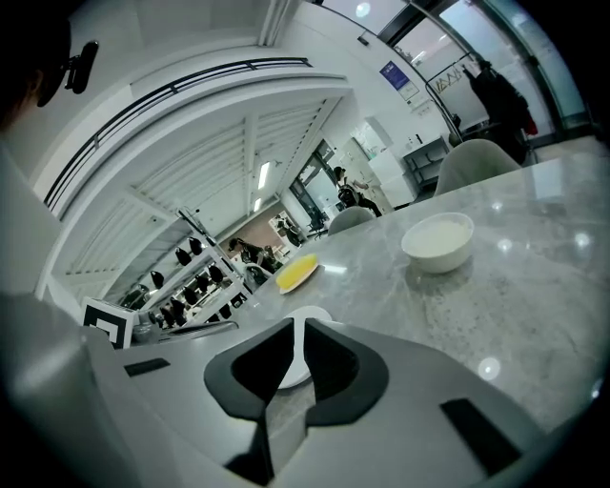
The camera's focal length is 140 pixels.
(1) which is deeper pixel (189, 153) or pixel (285, 192)
Solution: Pixel (285, 192).
(2) distance camera pixel (331, 190)
Give it in meters.
Solution: 4.23 m.
(3) What's the depth of pixel (322, 197) in this frame? Give it in meters.
Solution: 4.55 m.
(4) how far between pixel (206, 284) and pixel (322, 197)
Give it in meters.
Solution: 4.11 m.
(5) I want to know how far pixel (425, 217) is from the camera. Give it in meters.
Solution: 0.27 m.
